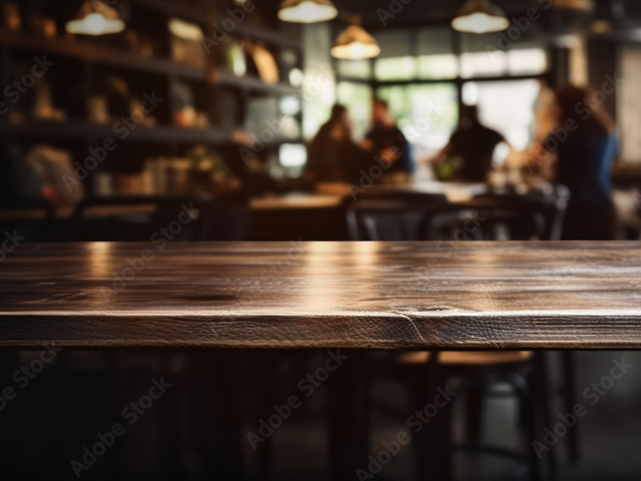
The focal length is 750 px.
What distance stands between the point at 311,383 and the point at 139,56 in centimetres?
276

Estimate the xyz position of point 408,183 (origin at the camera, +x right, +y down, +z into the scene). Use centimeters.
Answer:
(53, -34, 445)

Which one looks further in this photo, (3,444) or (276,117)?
(276,117)

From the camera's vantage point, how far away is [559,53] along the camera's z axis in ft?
14.7

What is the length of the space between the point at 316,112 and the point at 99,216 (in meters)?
1.46

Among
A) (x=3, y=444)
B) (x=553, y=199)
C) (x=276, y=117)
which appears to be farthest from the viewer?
(x=276, y=117)

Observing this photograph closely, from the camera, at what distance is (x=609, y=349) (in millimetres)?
639

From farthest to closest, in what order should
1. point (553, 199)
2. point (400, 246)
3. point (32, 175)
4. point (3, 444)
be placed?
point (32, 175), point (553, 199), point (3, 444), point (400, 246)

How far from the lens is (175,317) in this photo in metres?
0.66

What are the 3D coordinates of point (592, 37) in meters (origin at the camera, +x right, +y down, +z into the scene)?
(1.62, -1.21, 4.42)

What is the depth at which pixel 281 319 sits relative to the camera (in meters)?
0.65

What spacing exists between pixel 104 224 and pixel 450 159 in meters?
2.02

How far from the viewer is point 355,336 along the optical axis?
0.65 metres

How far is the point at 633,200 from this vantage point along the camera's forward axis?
4.12 m

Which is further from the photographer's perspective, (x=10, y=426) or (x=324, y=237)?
(x=324, y=237)

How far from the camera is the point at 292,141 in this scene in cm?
459

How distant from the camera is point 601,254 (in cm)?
103

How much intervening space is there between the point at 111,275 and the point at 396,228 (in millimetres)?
977

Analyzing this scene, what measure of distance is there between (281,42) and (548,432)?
3432 mm

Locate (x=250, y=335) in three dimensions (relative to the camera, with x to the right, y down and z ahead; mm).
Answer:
(-61, 83, 660)

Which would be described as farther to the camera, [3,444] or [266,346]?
[3,444]

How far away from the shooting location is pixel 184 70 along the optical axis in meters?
4.31

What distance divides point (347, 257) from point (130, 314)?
0.44 meters
